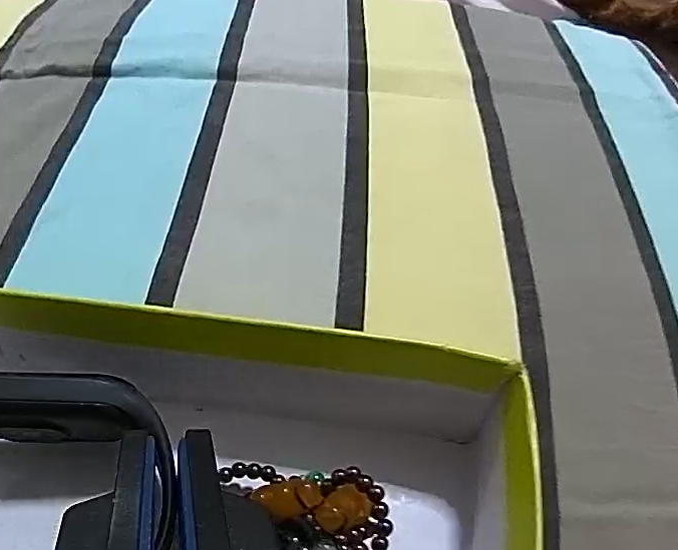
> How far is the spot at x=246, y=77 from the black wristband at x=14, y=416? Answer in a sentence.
The Euclidean distance from the spot at x=246, y=77 to the black wristband at x=14, y=416 measures 16.2 centimeters.
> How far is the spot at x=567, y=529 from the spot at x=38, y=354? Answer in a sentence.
The Euclidean distance from the spot at x=567, y=529 to the spot at x=38, y=354 measures 13.3 centimeters.
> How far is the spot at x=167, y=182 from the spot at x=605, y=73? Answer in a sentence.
The Euclidean distance from the spot at x=167, y=182 to the spot at x=605, y=73 measures 20.8 centimeters.
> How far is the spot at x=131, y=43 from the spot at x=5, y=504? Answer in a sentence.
The Euclidean distance from the spot at x=131, y=43 to the spot at x=5, y=504 measures 19.7 centimeters.
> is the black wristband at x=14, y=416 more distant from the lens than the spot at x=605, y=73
No.
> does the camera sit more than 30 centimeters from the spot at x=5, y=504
No.
